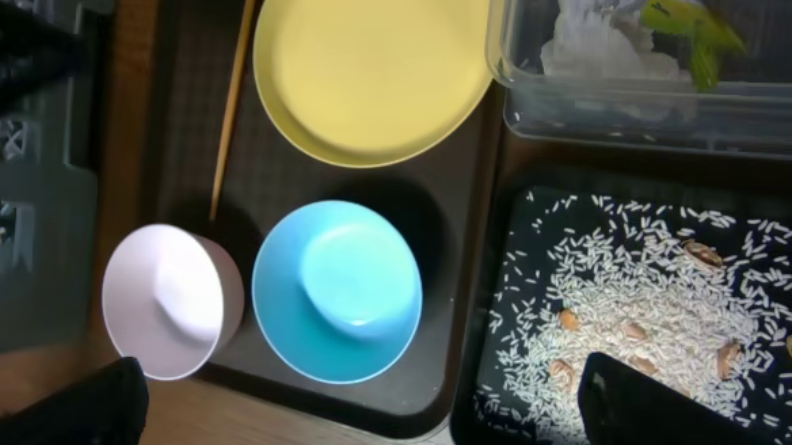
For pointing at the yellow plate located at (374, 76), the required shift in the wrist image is up.
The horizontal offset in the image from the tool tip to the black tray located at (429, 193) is 5.1 cm right.
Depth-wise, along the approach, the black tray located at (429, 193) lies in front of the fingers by 22.3 cm.
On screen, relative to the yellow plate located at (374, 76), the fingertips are lower.
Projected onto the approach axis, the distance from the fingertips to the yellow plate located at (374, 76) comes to 27.1 cm.
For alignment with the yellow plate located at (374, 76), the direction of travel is right.
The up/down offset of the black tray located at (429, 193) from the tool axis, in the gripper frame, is 3.3 cm down.
